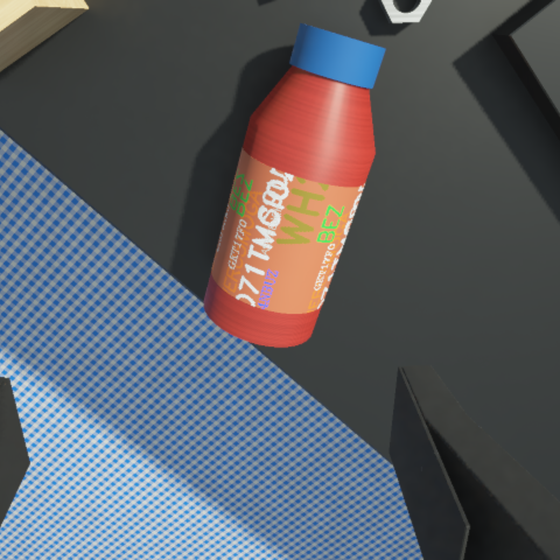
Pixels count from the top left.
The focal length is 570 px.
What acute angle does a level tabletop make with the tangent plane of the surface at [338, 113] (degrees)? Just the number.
29
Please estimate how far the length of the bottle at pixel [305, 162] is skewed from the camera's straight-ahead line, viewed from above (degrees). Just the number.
14
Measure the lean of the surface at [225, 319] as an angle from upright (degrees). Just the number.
55
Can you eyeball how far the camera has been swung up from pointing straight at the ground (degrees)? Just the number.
25
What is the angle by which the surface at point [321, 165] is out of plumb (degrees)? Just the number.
81
